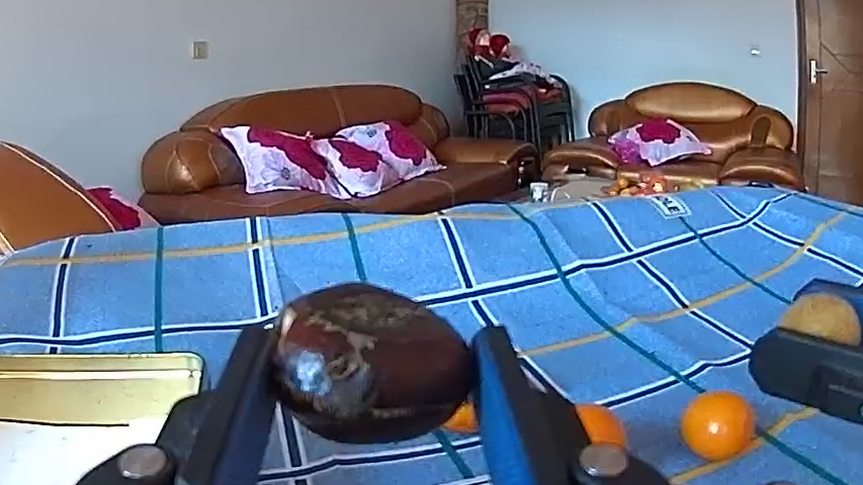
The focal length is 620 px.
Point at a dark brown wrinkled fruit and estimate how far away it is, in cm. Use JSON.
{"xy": [369, 370], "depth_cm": 10.3}
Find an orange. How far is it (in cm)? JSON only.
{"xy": [718, 424], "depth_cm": 24.7}
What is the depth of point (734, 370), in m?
0.330
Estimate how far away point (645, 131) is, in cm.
336.9
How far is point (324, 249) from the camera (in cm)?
48.2
